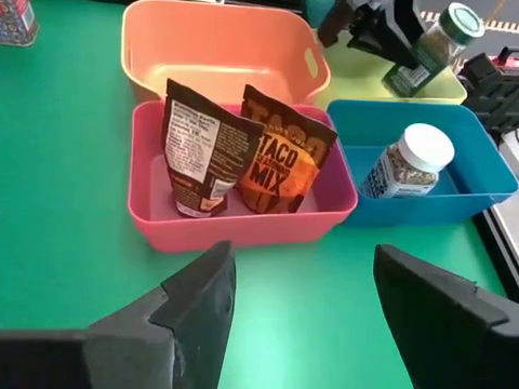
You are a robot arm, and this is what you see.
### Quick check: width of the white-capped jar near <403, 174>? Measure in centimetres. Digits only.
5.2

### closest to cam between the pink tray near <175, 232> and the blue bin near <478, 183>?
pink tray

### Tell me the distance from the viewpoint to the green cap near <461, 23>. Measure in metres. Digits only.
0.350

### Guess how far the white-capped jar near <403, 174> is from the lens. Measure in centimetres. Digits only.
30.2

